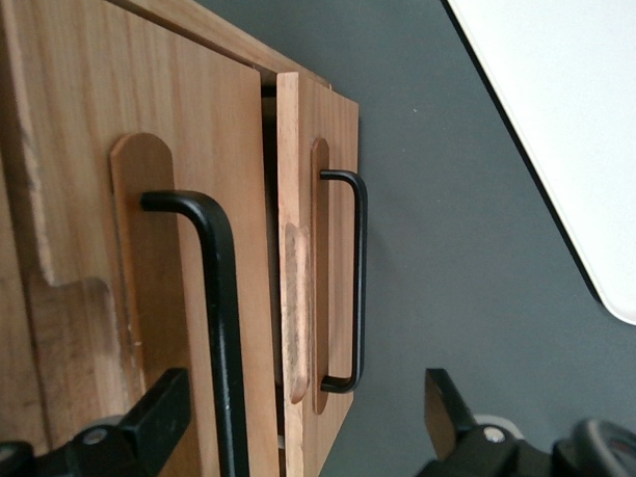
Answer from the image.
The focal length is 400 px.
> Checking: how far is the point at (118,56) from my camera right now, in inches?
~5.5 in.
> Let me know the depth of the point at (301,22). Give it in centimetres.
~38.9 cm.
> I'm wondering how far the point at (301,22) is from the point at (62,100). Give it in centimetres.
~32.3 cm.
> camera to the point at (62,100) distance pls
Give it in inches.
~4.8 in.
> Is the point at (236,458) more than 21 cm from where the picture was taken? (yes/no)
No.
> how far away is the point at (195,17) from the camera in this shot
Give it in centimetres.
~18.4 cm.
